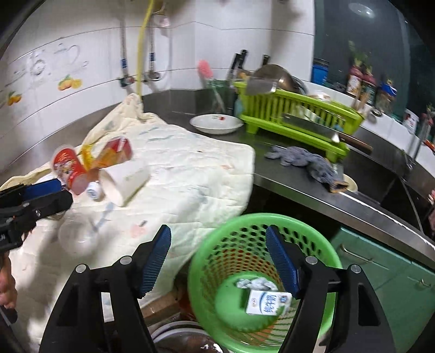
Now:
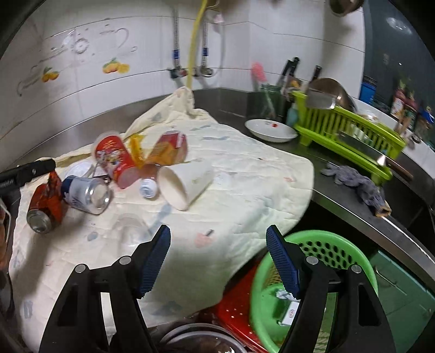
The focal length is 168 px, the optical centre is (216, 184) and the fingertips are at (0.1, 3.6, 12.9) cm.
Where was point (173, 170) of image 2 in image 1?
[108, 171]
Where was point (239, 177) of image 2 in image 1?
[175, 171]
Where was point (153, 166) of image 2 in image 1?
[96, 171]
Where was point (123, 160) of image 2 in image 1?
[75, 169]
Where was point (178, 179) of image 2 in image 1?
[112, 179]
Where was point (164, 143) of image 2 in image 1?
[107, 149]
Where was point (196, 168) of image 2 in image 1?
[129, 167]
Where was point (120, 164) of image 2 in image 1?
[72, 173]
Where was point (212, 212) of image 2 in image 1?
[147, 205]
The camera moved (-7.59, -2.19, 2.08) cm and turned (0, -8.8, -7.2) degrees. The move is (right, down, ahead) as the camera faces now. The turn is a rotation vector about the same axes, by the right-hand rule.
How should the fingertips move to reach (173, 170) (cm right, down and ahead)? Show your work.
Match in image 1: (108, 171)
Lens distortion: too large to triangulate
Depth by eye ≈ 24.0 cm
Right of the camera ≈ -6.3 cm
Down from the camera ≈ -2.1 cm
From the fingertips = (right, down, depth) - fingertips = (-6.3, -2.1, 24.0) - (0.1, 3.6, 12.9) = (-6.4, -5.7, 11.1) cm
Between the fingers? no
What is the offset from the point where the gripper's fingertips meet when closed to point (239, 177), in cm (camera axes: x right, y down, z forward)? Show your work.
Match in image 1: (175, 171)
Lens distortion: small
With the camera's turn undone = (175, 171) rotated by (0, 8.8, 7.2) degrees = (203, 168)
Disparity in x = 203 - 239 = -36 px
Pixels from centre = 203 - 216 = -13 px
Depth = (focal length × move right - pixels from centre × move ahead) / disparity = (168 × (-7.59) - (-13) × 2.08) / (-36) = (-1275.12 - (-27.04)) / (-36) = -1248.08 / (-36) = 34.7 cm
Right of the camera = (x - centre x) × depth / focal length = (239 - 216) × 34.7 / 168 = 4.8 cm
Down from the camera = (y - centre y) × depth / focal length = (177 - 184) × 34.7 / 168 = -1.4 cm
From the fingertips = (right, down, depth) - fingertips = (4.8, -1.4, 34.7) - (0.1, 3.6, 12.9) = (4.7, -5.0, 21.8) cm
Between the fingers? no
